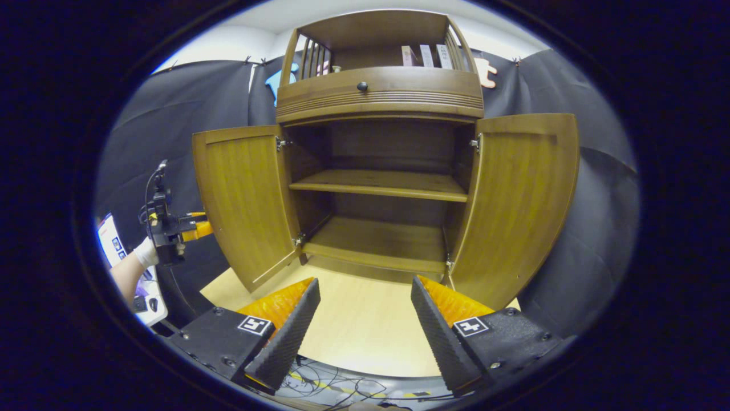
Query: How far is the spot at pixel <507, 149> from where the picture was taken (cm)? Just the number.
Result: 22.3
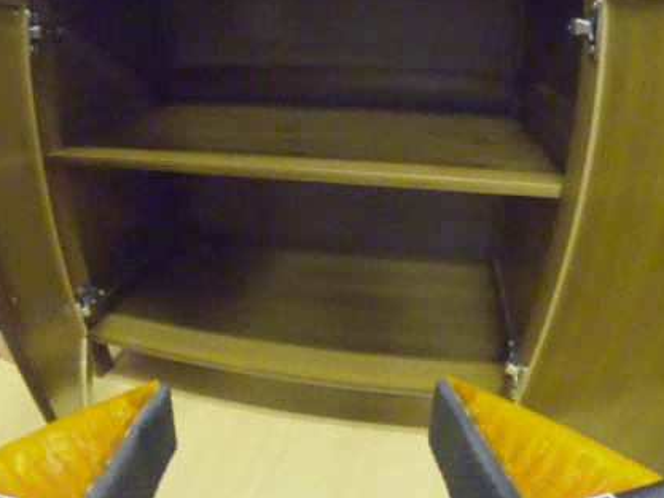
Query: How far is the spot at pixel <174, 486> from where the picture was taken (cm)? Just the number.
Result: 51.7
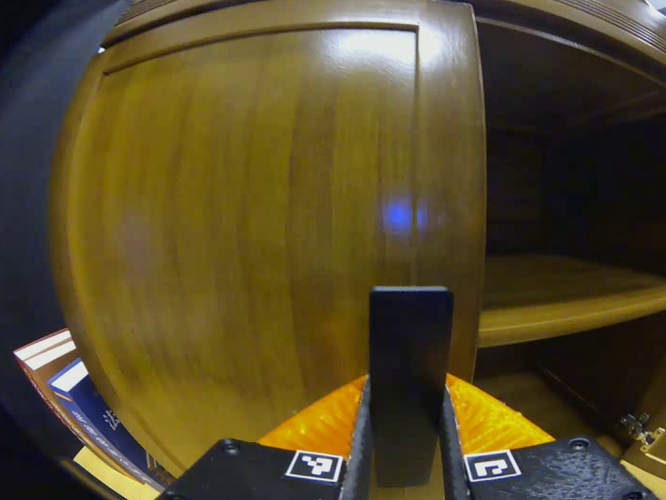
Query: How far is the spot at pixel <376, 389> from where the picture was taken (cm)? Just the number.
Result: 11.4
